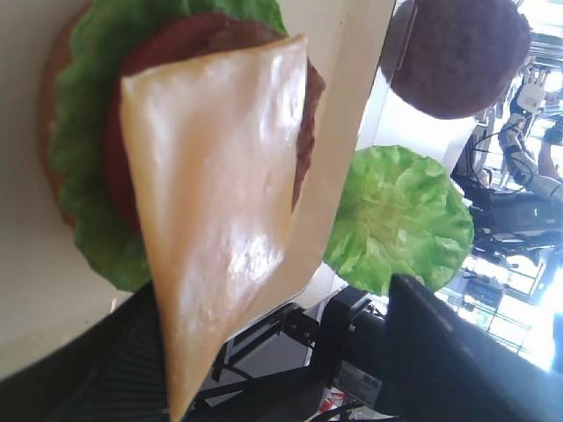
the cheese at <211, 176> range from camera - 103 millimetres
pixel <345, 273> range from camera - 346 millimetres
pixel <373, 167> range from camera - 319 millimetres
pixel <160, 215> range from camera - 90 millimetres
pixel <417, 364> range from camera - 96 millimetres
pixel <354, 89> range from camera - 263 millimetres
